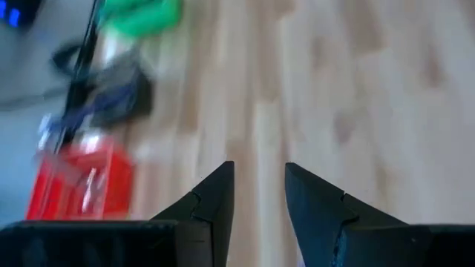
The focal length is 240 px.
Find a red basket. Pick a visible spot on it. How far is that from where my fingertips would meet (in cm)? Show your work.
Where the fingertips would meet: at (261, 177), depth ≈ 11.0 cm
Red basket: at (83, 185), depth ≈ 36.3 cm
Forward = object depth − fingertip depth = 36.3 − 11.0 = 25.3 cm
Right of the fingertips ≈ -24.7 cm
Down from the fingertips ≈ 5.7 cm
Total distance = √(forward² + right² + down²) = √(25.3² + (-24.7)² + 5.7²) = 35.8 cm
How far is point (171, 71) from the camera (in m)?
0.42
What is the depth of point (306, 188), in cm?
7.9
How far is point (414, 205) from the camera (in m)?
0.24
